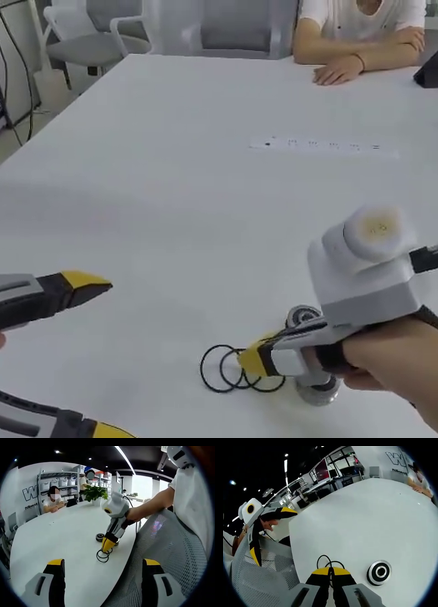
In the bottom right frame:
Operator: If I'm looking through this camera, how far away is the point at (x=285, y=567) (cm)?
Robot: About 16.2 centimetres
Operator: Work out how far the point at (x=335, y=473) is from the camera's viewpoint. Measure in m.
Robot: About 2.018 metres
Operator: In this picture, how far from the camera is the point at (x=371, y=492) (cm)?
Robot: About 31.0 centimetres
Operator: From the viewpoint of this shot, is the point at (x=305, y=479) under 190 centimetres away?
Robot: No
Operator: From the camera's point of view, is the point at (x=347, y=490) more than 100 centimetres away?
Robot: No
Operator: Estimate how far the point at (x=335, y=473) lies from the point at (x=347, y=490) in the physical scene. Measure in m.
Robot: About 2.464 metres
